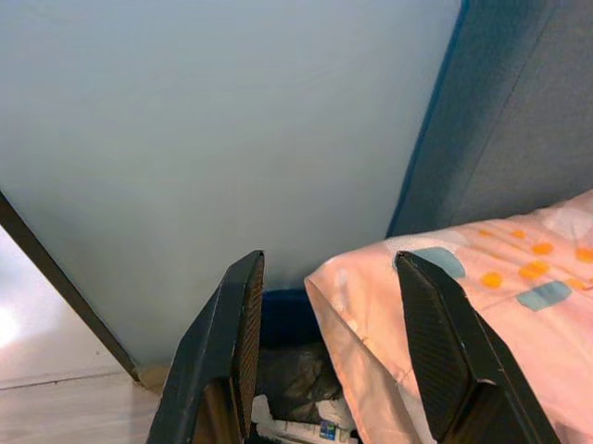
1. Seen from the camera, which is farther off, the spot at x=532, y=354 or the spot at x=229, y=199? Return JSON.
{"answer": "spot at x=229, y=199"}
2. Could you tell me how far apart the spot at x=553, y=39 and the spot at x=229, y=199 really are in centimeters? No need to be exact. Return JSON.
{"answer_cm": 33}
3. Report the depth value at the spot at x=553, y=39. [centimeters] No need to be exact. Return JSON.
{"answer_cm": 25}
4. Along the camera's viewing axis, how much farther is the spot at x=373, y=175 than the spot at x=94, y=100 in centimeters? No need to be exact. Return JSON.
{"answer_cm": 13}
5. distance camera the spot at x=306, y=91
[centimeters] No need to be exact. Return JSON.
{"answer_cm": 35}
